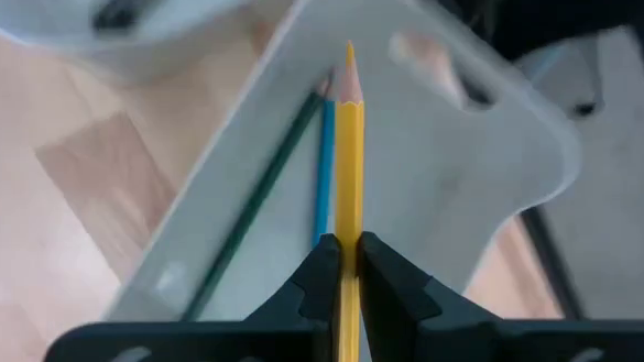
Is the spot at pixel (367, 274) at a shallower depth than the spot at pixel (327, 133)? Write 1 for yes and 0 for no.
1
distance from camera to the spot at pixel (482, 196)? I need it in cm.
About 24.0 cm.
What's the distance from my viewpoint to the spot at pixel (226, 9)? I need it in cm.
About 18.9 cm.
Guess how far the spot at pixel (478, 128) is from the lens. I need it in cm.
About 23.7 cm.
Judging from the image, how far is the spot at pixel (257, 316) from the spot at pixel (367, 274)? I need it in cm.
About 3.5 cm.
Is the spot at pixel (357, 179) or is the spot at pixel (257, 316) the farther one from the camera?
The spot at pixel (357, 179).
